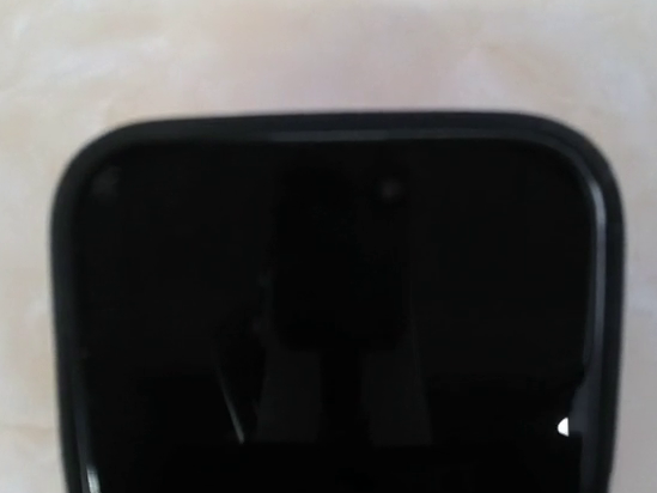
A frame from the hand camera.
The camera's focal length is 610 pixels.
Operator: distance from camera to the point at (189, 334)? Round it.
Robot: 5 inches from the camera.
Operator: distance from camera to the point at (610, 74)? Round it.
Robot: 5 inches from the camera.
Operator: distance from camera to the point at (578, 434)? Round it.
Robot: 5 inches from the camera.
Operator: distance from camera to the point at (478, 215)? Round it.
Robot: 5 inches from the camera.
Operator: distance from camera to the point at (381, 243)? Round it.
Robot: 5 inches from the camera.
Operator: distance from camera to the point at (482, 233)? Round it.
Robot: 5 inches from the camera.
